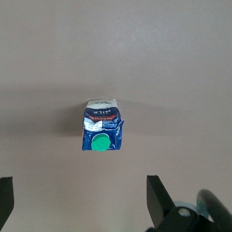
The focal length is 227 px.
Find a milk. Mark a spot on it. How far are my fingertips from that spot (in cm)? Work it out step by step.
Where the fingertips would meet: at (80, 179), depth ≈ 16.4 cm
Milk: at (104, 131), depth ≈ 40.4 cm
Ahead = object depth - fingertip depth = 40.4 - 16.4 = 24.0 cm
Right of the fingertips ≈ 2.7 cm
Down from the fingertips ≈ 0.2 cm
Total distance = sqrt(ahead^2 + right^2 + down^2) = sqrt(24.0^2 + 2.7^2 + 0.2^2) = 24.2 cm
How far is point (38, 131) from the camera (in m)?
0.609
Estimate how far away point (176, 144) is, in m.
0.602
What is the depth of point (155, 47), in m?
0.562
